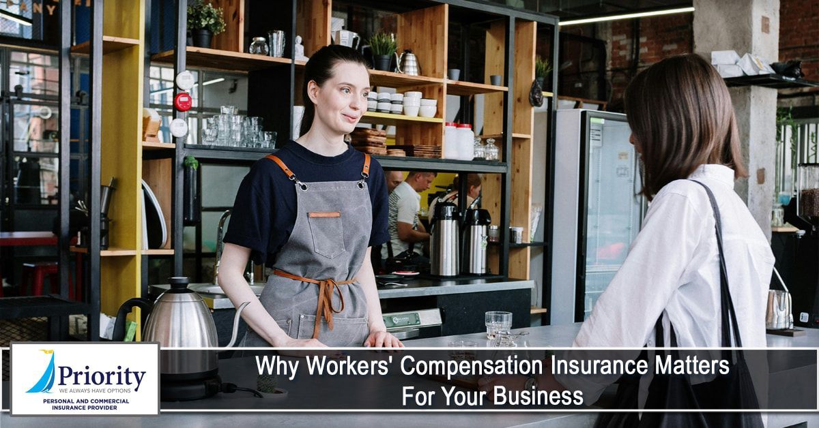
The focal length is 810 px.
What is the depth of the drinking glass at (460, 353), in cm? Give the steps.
Edges: (448, 345), (476, 345)
Physical span: about 6.5 cm
Span in pixels = 476 - 448 = 28 px
Depth = focal length * physical span / span in pixels = 810 * 6.5 / 28 = 188.0 cm
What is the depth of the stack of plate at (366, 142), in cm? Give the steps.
Edges: (350, 141), (386, 141)
Physical span: about 19.9 cm
Span in pixels = 386 - 350 = 36 px
Depth = focal length * physical span / span in pixels = 810 * 19.9 / 36 = 447.7 cm
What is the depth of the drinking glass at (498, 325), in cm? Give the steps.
Edges: (493, 311), (493, 339)
Physical span: about 7.7 cm
Span in pixels = 339 - 311 = 28 px
Depth = focal length * physical span / span in pixels = 810 * 7.7 / 28 = 222.8 cm
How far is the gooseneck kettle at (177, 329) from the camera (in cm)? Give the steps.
Edges: (184, 277), (256, 396)
Physical span: about 28.4 cm
Span in pixels = sqrt((256 - 184)^2 + (396 - 277)^2) = 139 px
Depth = focal length * physical span / span in pixels = 810 * 28.4 / 139 = 165.5 cm
